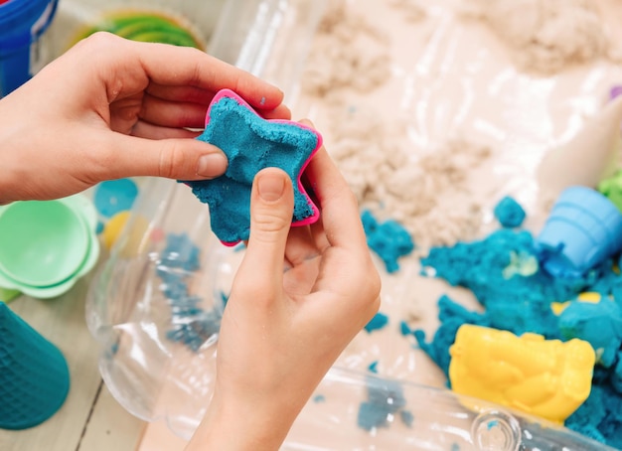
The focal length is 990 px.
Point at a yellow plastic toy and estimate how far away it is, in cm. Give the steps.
Position in the image: (522, 371)
Opposite edges: (451, 357), (591, 383)
Span in the image = √((591 - 451)² + (383 - 357)²) = 142 px
True span ≈ 7.6 cm
Depth = focal length · true span / span in the image = 990 · 7.6 / 142 = 53.0 cm
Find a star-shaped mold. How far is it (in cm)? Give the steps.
Position in the image: (247, 161)
Opposite edges: (237, 242), (255, 111)
Span in the image = √((255 - 237)² + (242 - 111)²) = 132 px
True span ≈ 6.0 cm
Depth = focal length · true span / span in the image = 990 · 6.0 / 132 = 45.0 cm
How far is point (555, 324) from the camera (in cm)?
57.0
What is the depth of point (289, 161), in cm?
44.6
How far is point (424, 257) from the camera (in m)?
0.61
